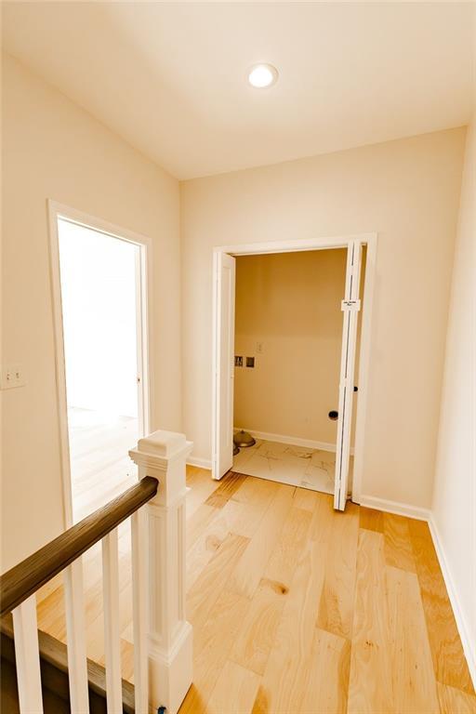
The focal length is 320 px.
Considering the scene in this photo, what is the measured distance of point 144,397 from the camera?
2711 mm

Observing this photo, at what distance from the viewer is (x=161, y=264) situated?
110 inches

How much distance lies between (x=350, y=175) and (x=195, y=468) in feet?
9.66

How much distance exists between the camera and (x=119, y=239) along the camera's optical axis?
2359mm

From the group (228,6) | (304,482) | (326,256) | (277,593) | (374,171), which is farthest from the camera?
(326,256)

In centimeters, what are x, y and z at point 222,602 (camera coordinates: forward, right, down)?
(168, -8, 131)

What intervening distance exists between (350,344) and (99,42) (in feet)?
7.27

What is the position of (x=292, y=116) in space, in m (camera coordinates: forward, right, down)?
(2.02, 0.35, -1.54)

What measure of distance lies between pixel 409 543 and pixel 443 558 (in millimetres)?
232

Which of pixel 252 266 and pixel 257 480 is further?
pixel 252 266

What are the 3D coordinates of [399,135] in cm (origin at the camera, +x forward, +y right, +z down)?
(221, 113, -155)

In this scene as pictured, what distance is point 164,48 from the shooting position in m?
1.52

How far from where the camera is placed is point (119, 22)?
1.39 metres

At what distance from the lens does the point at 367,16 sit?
1.34 metres

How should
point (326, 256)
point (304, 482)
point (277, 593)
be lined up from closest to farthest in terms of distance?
point (277, 593) → point (304, 482) → point (326, 256)

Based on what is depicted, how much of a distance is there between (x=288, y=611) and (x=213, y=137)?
9.81ft

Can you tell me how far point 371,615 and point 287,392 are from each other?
7.83 feet

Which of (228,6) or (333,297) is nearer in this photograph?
(228,6)

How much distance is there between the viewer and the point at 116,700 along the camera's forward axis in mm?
981

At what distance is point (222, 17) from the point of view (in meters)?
1.36

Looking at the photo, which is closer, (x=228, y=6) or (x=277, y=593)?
(x=228, y=6)

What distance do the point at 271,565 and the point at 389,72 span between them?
2.85 m

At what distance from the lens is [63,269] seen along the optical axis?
486cm
